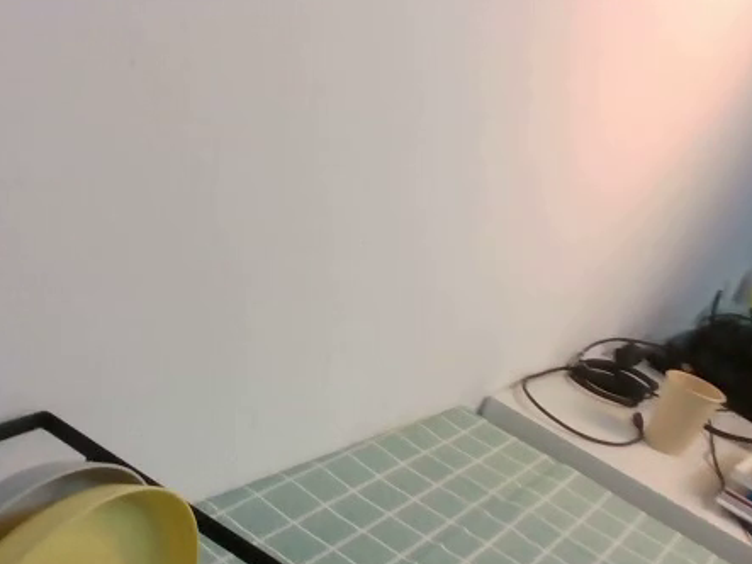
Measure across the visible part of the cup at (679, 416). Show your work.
True size ≈ 9.3 cm
Edges: (660, 451), (700, 379)
Size in the image = sqrt((700 - 660)^2 + (451 - 379)^2) = 82 px
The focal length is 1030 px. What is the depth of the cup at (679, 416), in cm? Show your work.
Depth = focal length * true size / size in the image = 1030 * 9.3 / 82 = 116.8 cm
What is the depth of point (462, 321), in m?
1.006
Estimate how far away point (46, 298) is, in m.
0.558
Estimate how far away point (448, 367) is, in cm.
104.3
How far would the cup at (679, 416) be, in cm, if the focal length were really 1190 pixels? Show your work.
Depth = focal length * true size / size in the image = 1190 * 9.3 / 82 = 135.0 cm
